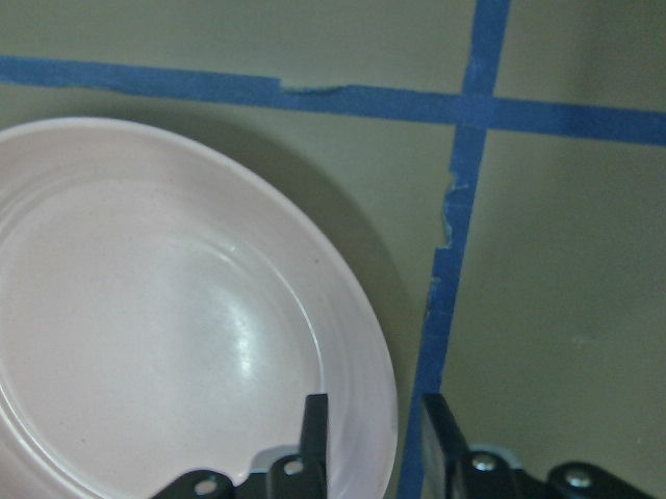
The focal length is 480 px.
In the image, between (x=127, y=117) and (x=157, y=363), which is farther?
(x=157, y=363)

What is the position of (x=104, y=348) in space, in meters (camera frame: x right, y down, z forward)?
(-0.096, 0.040, 0.200)

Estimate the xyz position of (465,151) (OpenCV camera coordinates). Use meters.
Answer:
(0.043, -0.033, 0.159)

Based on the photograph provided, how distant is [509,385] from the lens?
181 millimetres

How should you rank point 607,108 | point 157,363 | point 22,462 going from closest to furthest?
1. point 607,108
2. point 157,363
3. point 22,462

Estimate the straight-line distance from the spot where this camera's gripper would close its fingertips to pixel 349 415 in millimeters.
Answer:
25

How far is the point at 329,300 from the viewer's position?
0.565 feet

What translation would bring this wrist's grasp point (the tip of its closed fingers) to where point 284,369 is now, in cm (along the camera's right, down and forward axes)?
(-3.2, -1.1, 2.9)

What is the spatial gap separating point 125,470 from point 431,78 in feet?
0.69

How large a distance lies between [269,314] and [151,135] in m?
0.07

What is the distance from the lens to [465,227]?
16.6 cm

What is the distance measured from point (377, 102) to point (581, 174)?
0.229ft

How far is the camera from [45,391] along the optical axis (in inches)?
8.32

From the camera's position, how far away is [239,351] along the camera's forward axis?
0.19m

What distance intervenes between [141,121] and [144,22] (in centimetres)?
3.3

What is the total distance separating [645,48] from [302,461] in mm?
151

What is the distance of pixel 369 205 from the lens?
169 mm

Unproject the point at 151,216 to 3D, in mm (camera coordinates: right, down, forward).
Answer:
(-68, -13, 177)

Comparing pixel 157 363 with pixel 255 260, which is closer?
pixel 255 260

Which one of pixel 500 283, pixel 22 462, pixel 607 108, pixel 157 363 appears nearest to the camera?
pixel 607 108

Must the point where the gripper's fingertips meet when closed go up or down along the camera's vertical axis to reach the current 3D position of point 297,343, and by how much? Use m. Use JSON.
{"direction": "up", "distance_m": 0.022}

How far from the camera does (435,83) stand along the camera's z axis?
0.507 ft

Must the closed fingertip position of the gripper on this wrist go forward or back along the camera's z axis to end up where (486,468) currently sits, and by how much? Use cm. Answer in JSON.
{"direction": "back", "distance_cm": 4.9}

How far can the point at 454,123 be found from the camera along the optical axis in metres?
0.16

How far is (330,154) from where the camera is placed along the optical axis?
0.17 metres

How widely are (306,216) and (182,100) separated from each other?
0.06 m
